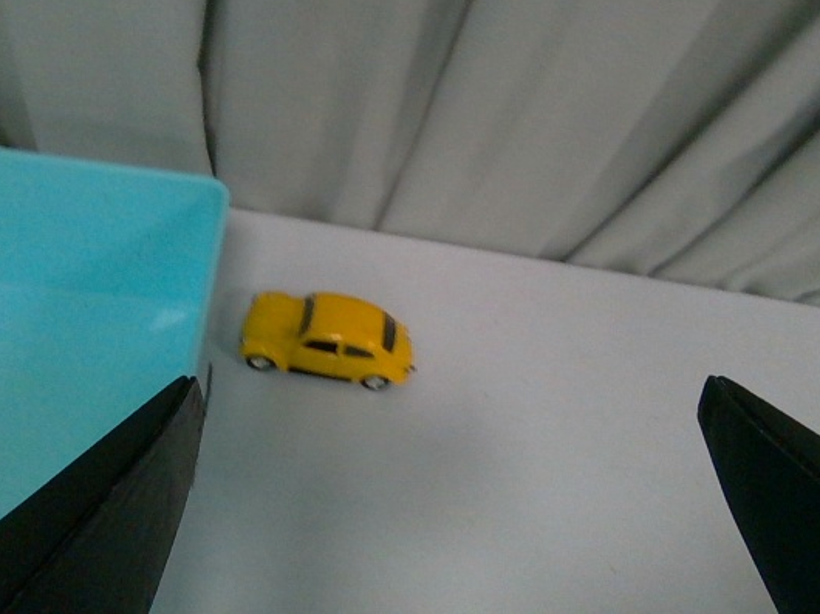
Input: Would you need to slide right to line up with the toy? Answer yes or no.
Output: No
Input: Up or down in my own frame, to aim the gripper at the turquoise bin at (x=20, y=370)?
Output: Down
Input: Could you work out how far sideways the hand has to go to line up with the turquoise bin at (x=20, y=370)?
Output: Left by 8.2 inches
